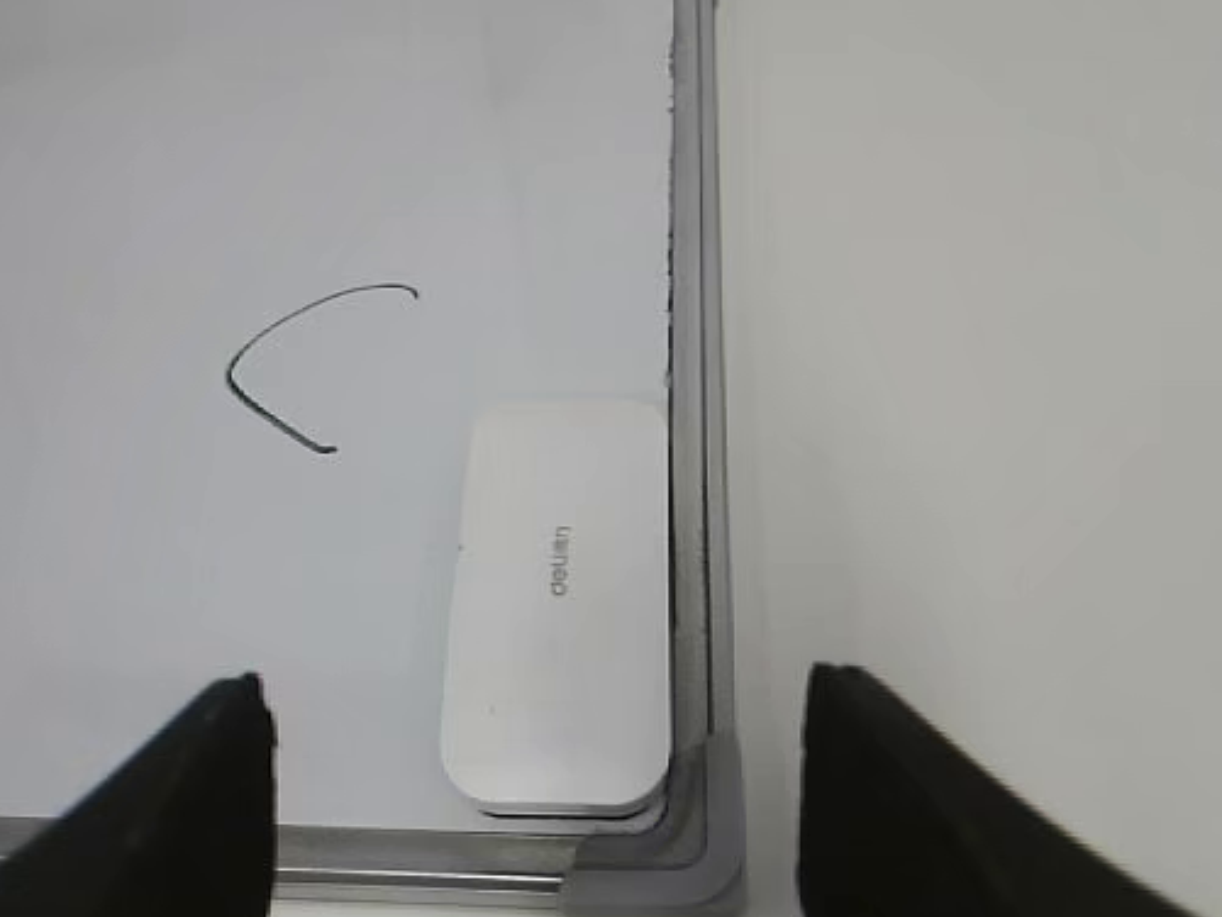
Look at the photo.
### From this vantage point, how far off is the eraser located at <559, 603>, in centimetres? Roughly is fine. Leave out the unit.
36

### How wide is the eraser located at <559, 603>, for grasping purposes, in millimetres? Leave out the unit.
65

